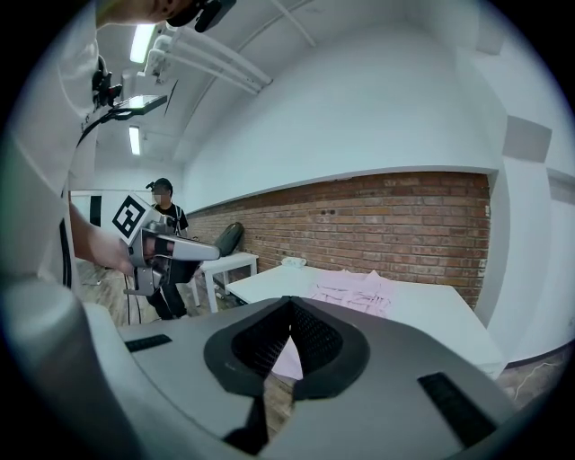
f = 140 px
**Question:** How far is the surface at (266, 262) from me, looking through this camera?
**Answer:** Approx. 140.1 cm

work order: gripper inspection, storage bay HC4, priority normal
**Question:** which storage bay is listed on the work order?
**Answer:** the storage bay listed is HC4.

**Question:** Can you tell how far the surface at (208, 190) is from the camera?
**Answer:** Approx. 197.6 cm

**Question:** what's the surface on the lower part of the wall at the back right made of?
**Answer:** it's reddish-brown brick.

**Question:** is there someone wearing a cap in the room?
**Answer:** yes, there is

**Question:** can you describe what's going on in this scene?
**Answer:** it's a wide, fisheye view of a white room with a brick section along the wall and a white table with pink fabric laid on it. a dark-tipped gripper fills the foreground, and another gripper with a black and white square marker is off to the left. a person in dark clothes and a cap stands further back.

